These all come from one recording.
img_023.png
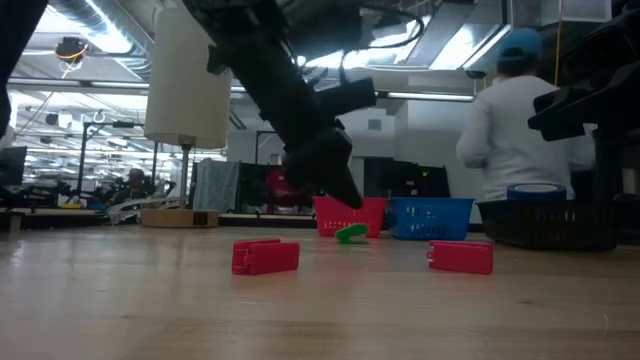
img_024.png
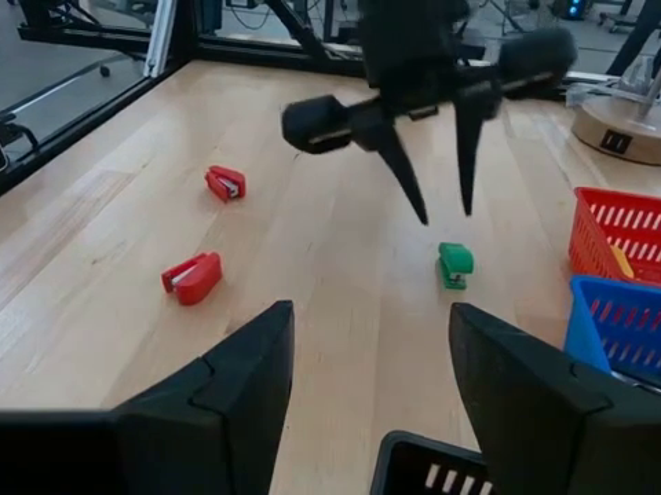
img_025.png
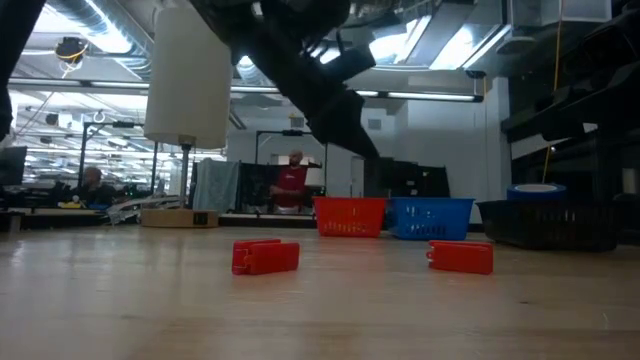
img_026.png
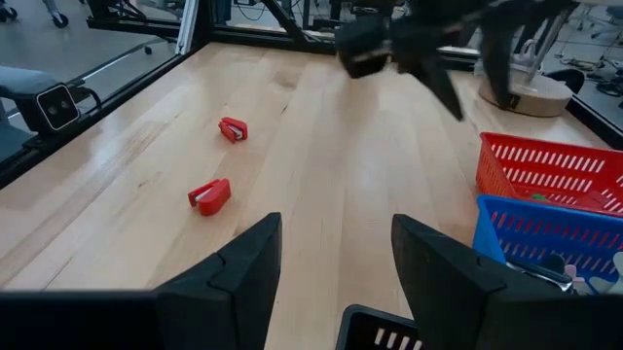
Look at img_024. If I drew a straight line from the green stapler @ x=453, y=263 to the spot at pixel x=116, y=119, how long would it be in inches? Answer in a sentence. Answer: From the green stapler @ x=453, y=263 to the spot at pixel x=116, y=119 it is 16.6 in.
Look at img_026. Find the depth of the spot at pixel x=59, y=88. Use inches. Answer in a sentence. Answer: The spot at pixel x=59, y=88 has a depth from the camera of 13.8 in.
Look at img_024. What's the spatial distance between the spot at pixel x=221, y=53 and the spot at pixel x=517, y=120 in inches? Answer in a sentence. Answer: Measured in 3D, the distance from the spot at pixel x=221, y=53 to the spot at pixel x=517, y=120 is 18.3 in.
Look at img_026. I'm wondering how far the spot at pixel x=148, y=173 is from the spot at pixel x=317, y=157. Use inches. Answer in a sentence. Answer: The straight-line distance between the spot at pixel x=317, y=157 and the spot at pixel x=148, y=173 is 7.4 in.
